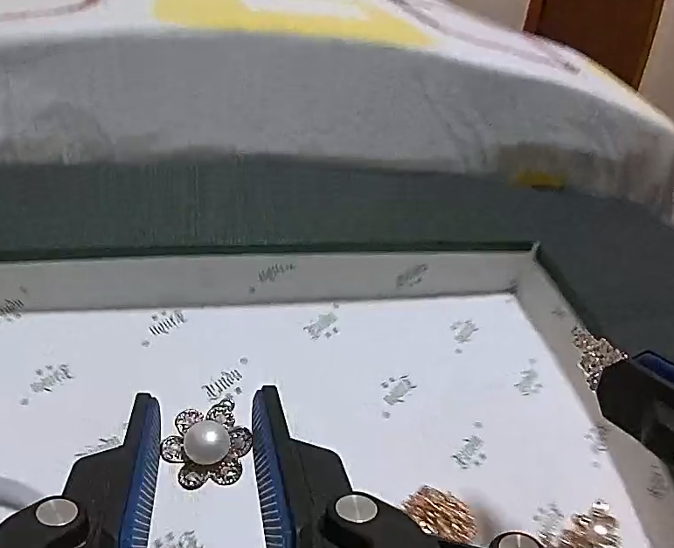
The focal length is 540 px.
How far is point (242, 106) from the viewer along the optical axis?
0.401 meters

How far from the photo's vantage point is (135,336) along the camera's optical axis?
22.2 cm

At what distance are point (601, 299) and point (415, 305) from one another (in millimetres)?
161

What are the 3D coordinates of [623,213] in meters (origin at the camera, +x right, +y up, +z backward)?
(0.300, 0.060, -0.495)

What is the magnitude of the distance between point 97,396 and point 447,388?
153 millimetres

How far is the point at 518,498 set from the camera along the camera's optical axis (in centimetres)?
20.1

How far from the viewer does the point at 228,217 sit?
33.8 centimetres

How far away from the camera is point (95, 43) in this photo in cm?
35.4

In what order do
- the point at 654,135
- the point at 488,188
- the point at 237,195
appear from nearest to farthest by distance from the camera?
the point at 237,195 → the point at 488,188 → the point at 654,135

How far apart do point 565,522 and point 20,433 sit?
224 mm

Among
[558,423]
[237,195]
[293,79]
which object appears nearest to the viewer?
[558,423]

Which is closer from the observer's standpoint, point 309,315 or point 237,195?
point 309,315

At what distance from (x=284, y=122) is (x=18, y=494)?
338 mm

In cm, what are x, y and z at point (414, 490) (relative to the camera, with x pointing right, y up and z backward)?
(3.3, -8.3, -19.6)

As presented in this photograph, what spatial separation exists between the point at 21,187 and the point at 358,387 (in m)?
0.271

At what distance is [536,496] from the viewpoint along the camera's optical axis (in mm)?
204

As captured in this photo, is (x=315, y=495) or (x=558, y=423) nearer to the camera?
(x=315, y=495)

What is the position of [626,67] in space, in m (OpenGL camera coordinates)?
(1.430, 0.937, -2.146)

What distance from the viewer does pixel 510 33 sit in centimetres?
67.0

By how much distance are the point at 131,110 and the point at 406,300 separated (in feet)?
0.843

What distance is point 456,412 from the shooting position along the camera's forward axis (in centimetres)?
23.1

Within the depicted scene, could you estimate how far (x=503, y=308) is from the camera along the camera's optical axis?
0.293 meters

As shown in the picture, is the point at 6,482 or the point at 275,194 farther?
the point at 275,194
